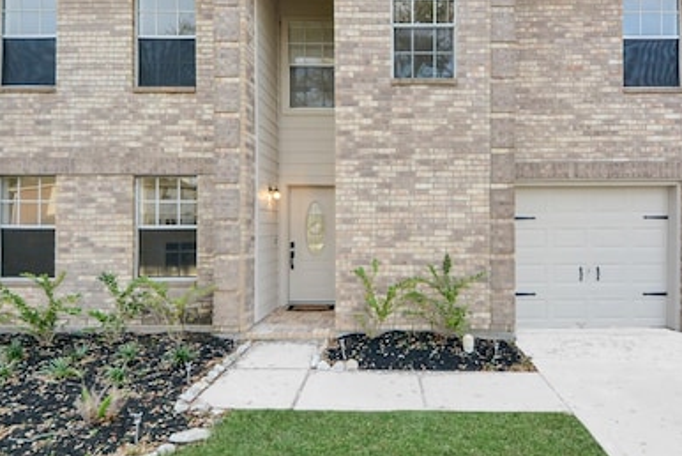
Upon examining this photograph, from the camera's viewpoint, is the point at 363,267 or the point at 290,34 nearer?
the point at 363,267

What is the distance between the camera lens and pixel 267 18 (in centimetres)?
801

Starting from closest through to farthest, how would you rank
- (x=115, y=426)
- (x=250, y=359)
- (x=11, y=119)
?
(x=115, y=426), (x=250, y=359), (x=11, y=119)

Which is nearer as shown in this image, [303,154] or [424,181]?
[424,181]

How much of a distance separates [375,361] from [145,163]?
14.7 feet

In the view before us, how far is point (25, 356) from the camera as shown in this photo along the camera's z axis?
6.99 metres

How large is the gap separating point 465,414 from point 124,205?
5.79m

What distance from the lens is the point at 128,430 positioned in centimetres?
468

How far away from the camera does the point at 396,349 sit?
6570 mm

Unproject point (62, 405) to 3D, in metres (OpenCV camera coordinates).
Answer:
(-2.64, 1.67, 5.33)

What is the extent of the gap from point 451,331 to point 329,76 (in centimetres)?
494

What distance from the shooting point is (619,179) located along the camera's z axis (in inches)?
282

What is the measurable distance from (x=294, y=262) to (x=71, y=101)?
440 centimetres

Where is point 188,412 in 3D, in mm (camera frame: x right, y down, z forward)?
(-1373, 1671, 4976)

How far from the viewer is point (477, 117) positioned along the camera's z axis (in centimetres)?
668

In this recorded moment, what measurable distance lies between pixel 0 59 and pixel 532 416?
8864 millimetres

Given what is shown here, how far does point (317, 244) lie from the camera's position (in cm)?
937

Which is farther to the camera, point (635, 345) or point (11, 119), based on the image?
point (11, 119)

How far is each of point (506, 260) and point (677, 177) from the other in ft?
10.2

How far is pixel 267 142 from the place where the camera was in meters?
8.37

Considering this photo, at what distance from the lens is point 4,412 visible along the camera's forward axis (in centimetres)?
522

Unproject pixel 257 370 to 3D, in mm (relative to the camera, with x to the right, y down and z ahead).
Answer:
(-939, 1625, 6149)

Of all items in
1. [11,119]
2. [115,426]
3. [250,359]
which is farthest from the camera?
[11,119]
